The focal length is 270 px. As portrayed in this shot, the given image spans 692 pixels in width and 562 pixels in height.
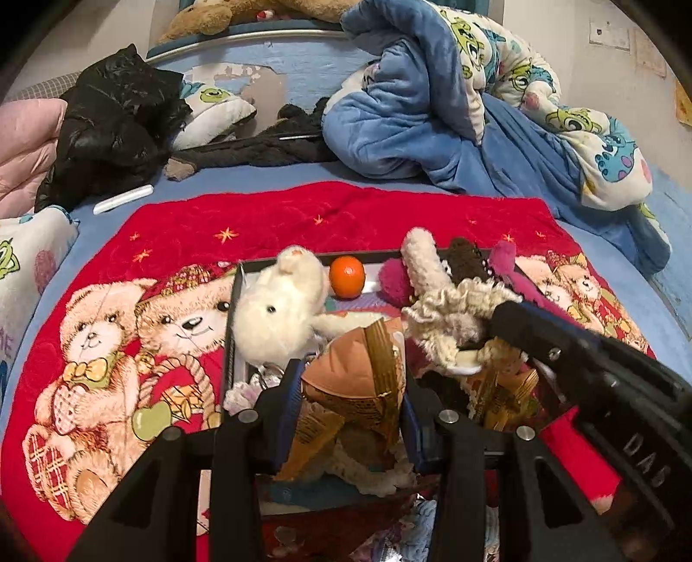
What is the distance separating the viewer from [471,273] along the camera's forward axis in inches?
7.18

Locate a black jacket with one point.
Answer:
[112, 125]

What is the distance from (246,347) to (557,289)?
403 mm

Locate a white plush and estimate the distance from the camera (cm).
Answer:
(277, 311), 15.8 cm

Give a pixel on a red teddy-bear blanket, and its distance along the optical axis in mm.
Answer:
(181, 229), 323 mm

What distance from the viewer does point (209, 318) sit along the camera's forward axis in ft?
0.726

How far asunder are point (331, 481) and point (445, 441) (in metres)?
0.096

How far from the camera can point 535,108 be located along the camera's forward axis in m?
0.538

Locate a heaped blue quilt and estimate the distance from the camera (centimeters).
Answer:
[432,107], 50.0 centimeters

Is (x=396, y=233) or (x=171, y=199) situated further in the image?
(x=171, y=199)

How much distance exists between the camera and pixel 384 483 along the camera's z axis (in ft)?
0.397

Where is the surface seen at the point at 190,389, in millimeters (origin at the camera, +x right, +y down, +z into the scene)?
(-119, 71, 168)

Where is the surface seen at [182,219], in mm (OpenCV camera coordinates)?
(-255, -120, 342)

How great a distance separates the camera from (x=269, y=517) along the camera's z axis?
0.357ft

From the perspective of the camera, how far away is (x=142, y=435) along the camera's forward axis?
0.422ft

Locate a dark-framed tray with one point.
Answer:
(233, 311)

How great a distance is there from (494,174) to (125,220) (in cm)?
83.7

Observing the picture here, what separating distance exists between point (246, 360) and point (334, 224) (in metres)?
0.258

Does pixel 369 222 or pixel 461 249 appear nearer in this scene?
pixel 461 249

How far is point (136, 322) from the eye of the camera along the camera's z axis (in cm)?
20.4

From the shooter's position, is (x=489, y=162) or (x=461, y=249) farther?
(x=489, y=162)

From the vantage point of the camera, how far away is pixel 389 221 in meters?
0.384
